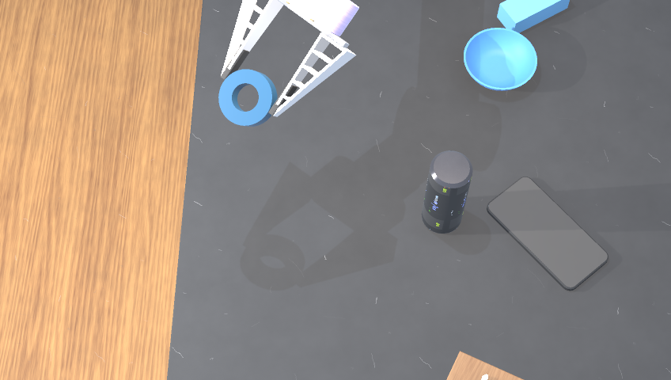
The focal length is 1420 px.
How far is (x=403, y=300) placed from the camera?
5.952 ft

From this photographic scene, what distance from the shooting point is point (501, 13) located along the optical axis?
2009mm

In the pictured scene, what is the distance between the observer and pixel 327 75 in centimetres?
159.0

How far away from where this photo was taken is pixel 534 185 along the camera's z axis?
6.198 feet

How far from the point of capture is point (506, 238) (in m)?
1.860

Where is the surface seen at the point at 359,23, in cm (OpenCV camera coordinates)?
(3.4, -23.6, 201.4)

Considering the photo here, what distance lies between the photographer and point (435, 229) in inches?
72.84

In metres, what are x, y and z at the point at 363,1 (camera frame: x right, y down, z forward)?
(0.040, -0.268, 2.031)

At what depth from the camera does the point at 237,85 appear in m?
1.600

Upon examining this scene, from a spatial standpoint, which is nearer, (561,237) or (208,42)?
(561,237)

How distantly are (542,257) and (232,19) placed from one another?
55.5 cm

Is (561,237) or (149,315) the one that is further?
(149,315)

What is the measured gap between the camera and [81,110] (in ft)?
8.642

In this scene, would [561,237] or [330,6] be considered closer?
[330,6]

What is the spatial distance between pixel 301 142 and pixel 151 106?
78.7 centimetres

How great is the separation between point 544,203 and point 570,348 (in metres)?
0.202

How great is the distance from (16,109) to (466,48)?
3.349 feet

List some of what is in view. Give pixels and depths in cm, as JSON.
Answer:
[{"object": "phone", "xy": [547, 233], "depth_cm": 185.6}]
